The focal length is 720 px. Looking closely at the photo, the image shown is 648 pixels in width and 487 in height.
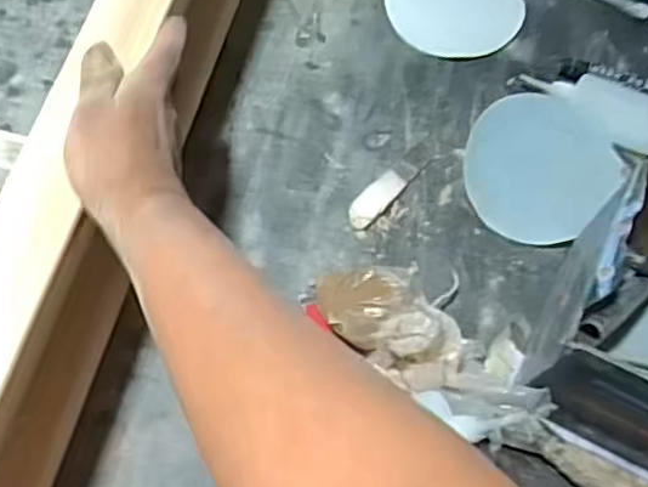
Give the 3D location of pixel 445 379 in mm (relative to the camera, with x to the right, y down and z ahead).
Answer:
(76, 85, 450)

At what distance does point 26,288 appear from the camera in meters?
0.35

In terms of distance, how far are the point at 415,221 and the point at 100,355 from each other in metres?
0.24

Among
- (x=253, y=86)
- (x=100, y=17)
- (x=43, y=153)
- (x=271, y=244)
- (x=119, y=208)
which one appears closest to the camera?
(x=119, y=208)

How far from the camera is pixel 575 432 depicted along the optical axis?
471 millimetres

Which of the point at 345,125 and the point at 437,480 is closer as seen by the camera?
the point at 437,480

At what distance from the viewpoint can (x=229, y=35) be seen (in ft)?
1.97

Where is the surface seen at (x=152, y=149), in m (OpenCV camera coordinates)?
(-0.088, -0.048, 0.365)

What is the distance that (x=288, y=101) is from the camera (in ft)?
1.89

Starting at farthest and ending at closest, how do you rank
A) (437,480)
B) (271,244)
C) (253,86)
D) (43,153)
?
1. (253,86)
2. (271,244)
3. (43,153)
4. (437,480)

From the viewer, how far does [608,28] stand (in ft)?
2.08

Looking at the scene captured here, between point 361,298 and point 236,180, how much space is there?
13.8cm

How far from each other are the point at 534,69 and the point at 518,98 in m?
0.03

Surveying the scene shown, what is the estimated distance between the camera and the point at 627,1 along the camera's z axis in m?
0.65

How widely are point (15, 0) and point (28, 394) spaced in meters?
0.35

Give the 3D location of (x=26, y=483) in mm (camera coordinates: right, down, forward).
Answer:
(-181, 146, 420)

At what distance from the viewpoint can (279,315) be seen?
10.96 inches

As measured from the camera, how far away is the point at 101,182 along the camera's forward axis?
346 mm

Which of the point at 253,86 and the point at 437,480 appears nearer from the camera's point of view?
the point at 437,480

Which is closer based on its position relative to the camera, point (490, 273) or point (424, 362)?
point (424, 362)

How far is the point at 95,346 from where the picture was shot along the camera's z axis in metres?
0.46

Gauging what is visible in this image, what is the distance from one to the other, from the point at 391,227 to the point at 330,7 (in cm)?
21.2
